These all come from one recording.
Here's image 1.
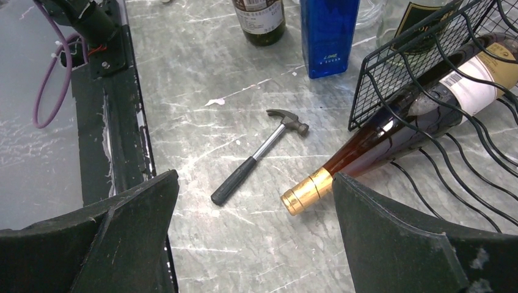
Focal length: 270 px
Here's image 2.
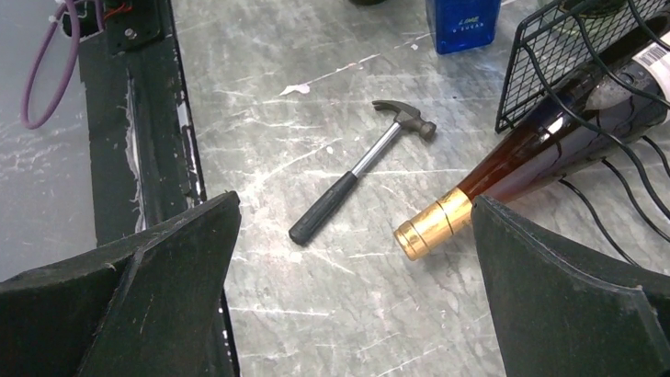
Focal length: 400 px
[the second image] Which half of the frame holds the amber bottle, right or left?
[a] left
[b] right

[b]

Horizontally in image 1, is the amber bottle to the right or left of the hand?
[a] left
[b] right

[b]

